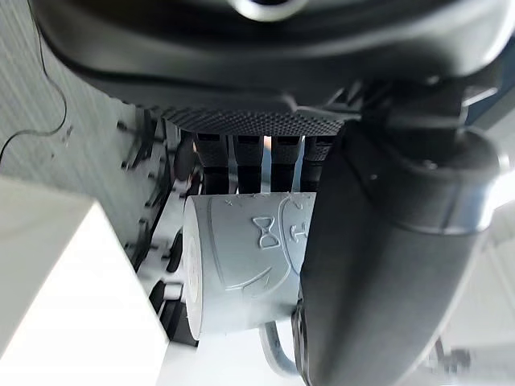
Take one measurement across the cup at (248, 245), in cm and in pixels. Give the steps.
Actual size ~ 6.1 cm
Endpoints: (248, 195), (248, 329)
Size in pixels = 329 - 195 = 134 px
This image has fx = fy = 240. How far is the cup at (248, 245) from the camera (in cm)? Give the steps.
Depth = focal length * actual size / size in pixels = 240 * 6.1 / 134 = 10.9 cm
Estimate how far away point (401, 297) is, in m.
0.05
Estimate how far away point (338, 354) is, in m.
0.06
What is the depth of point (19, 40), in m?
0.86
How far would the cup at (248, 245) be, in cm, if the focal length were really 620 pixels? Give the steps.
Depth = focal length * actual size / size in pixels = 620 * 6.1 / 134 = 28.2 cm
